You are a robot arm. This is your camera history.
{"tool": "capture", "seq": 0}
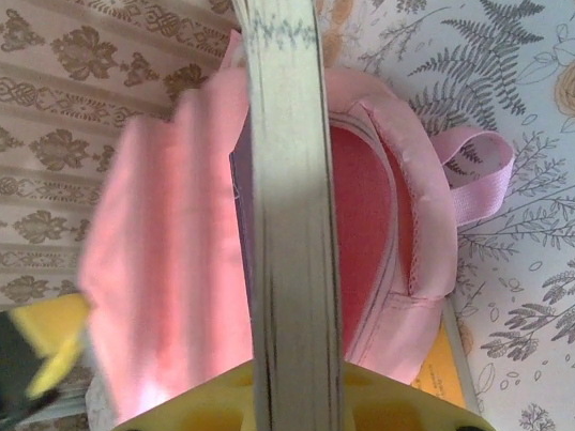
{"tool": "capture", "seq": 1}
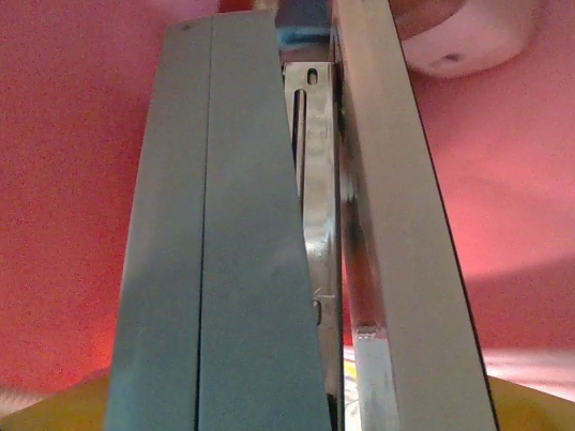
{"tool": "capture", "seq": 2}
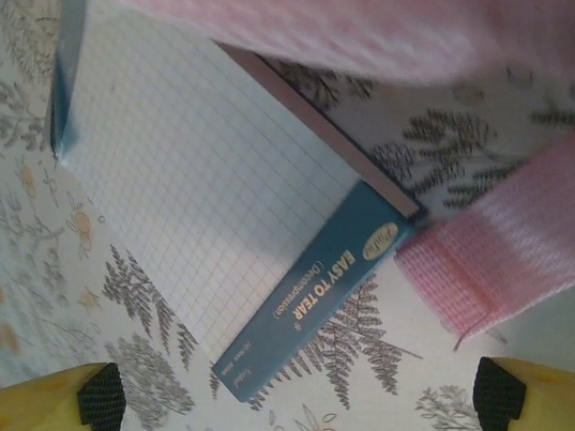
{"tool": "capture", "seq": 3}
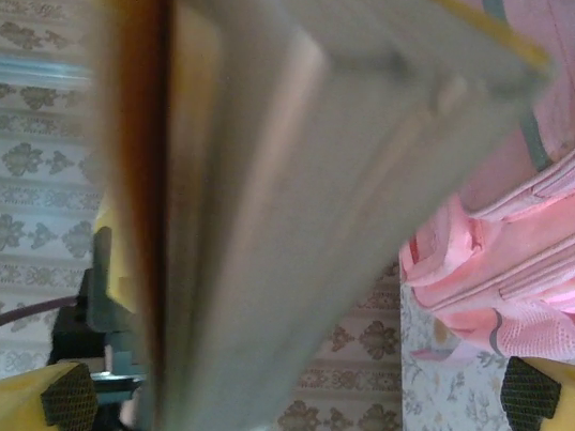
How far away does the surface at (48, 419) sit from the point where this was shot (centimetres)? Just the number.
7.7
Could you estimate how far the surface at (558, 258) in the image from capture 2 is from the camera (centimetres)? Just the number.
8.6
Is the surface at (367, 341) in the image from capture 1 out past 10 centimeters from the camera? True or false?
false
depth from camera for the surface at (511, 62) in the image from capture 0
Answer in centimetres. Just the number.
26.7
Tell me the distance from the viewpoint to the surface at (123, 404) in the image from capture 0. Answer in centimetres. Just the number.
25.0
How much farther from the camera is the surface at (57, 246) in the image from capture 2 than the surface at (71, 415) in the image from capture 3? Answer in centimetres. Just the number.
14.9
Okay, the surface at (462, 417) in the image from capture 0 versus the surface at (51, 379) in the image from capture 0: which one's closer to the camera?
surface at (462, 417) in the image from capture 0
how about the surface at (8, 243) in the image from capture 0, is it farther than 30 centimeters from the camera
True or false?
true
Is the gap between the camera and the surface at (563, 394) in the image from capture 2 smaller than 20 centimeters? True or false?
true
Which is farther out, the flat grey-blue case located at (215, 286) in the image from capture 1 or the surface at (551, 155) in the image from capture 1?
surface at (551, 155) in the image from capture 1
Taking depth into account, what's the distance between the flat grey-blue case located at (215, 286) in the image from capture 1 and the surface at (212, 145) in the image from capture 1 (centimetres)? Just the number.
2.8
